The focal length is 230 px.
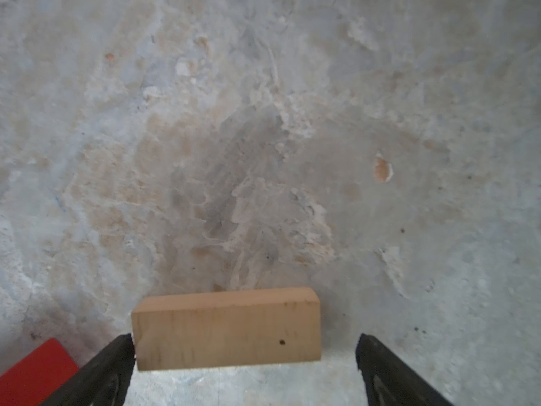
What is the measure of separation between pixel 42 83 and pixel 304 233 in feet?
0.415

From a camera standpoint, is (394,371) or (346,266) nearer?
(394,371)

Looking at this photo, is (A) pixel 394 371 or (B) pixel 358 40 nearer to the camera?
(A) pixel 394 371

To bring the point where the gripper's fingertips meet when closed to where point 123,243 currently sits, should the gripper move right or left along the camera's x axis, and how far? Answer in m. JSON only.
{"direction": "left", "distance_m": 0.054}

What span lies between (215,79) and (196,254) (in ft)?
0.231

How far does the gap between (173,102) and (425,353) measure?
6.13 inches

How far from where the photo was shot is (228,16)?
96mm

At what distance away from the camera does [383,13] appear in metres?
0.103

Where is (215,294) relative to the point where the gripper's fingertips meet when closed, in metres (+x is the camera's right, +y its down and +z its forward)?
(-0.012, -0.019, 0.006)

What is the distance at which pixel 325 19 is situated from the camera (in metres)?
0.101

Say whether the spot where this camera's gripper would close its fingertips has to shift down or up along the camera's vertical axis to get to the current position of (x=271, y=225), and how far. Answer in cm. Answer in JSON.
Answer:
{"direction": "up", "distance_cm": 4.7}

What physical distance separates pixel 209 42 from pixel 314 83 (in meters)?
0.046

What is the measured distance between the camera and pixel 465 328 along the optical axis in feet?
0.370

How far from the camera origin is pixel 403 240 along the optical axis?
4.25 inches

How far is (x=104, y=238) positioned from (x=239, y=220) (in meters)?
0.061

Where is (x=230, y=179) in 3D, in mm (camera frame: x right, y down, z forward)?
(-18, -9, 98)

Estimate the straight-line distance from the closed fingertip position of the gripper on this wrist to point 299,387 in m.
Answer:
0.039

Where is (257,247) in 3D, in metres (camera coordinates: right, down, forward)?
(-0.007, 0.019, 0.101)

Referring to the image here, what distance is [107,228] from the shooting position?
0.093m

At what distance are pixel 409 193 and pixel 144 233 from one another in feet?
0.387

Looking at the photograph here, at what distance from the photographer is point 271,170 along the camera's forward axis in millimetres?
100

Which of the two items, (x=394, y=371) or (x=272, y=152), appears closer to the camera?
(x=394, y=371)

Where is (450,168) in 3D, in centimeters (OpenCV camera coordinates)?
(7.6, -1.3, 10.9)

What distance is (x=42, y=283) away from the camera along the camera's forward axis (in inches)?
3.56

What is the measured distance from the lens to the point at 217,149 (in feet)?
0.320
